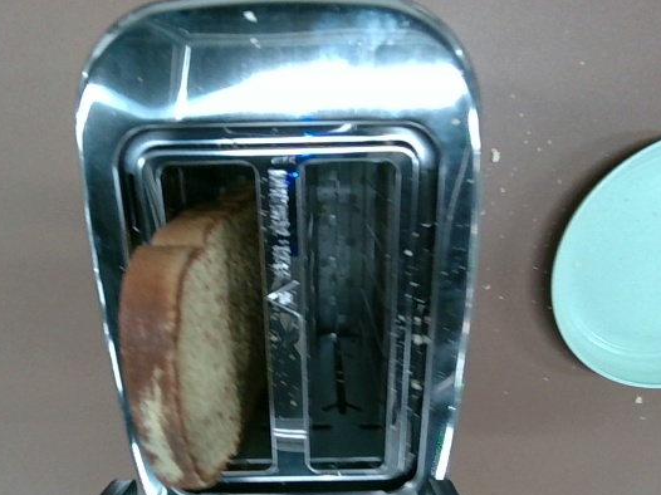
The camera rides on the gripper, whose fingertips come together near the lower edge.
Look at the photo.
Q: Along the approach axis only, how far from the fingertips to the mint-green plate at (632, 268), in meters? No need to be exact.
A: About 0.22 meters, forward only.
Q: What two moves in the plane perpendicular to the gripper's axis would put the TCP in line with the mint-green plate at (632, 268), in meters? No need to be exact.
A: Shift 0.26 meters right and 0.07 meters up.
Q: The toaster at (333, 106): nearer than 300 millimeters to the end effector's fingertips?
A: yes
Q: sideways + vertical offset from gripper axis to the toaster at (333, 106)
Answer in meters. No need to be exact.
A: Shift 0.02 meters right and 0.13 meters up.
